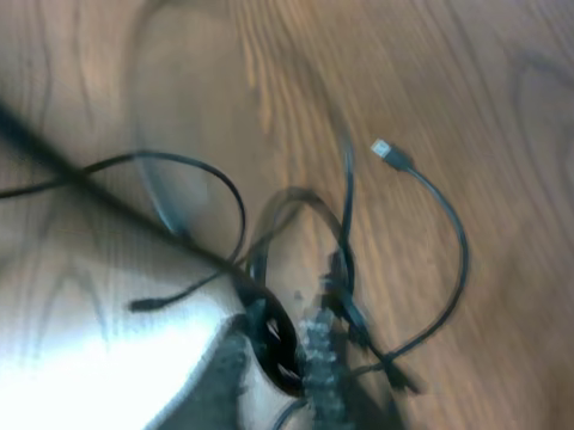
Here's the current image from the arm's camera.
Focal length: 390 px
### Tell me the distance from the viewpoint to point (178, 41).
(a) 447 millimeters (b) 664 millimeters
(a) 447 millimeters

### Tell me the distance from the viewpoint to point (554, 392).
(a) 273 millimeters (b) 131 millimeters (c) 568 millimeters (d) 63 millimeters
(a) 273 millimeters

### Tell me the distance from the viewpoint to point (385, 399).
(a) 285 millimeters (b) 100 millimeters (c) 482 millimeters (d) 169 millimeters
(a) 285 millimeters

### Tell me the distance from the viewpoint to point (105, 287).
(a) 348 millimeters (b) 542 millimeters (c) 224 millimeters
(a) 348 millimeters

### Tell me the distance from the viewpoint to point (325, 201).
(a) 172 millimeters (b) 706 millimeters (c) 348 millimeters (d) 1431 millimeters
(c) 348 millimeters

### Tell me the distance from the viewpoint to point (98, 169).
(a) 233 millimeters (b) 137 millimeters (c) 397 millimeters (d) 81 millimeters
(c) 397 millimeters

